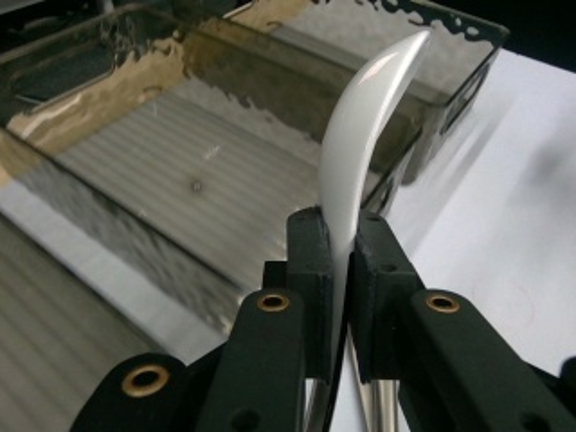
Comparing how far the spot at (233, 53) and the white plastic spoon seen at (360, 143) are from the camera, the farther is the spot at (233, 53).
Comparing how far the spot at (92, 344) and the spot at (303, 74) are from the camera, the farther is the spot at (303, 74).
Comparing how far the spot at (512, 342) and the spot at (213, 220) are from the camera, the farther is the spot at (213, 220).
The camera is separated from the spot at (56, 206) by 26.6 centimeters.
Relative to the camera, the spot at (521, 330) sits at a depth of 23.6 centimeters.
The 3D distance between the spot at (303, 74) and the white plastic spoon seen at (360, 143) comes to 18.6 centimeters.
